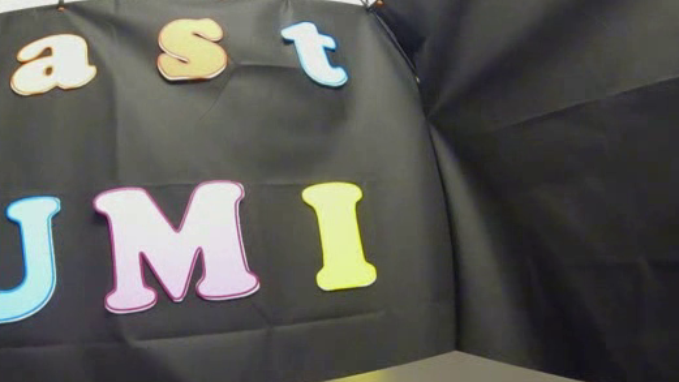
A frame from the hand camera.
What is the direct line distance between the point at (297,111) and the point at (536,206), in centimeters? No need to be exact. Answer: Around 66 cm, point to point.
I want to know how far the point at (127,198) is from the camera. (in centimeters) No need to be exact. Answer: It's roughly 88 cm from the lens.
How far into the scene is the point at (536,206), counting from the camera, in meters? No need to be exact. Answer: 0.92 m, roughly.
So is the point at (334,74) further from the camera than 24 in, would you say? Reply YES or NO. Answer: YES
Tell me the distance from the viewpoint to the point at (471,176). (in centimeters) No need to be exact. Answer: The camera is 111 cm from the point at (471,176).
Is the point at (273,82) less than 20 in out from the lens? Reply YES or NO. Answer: NO
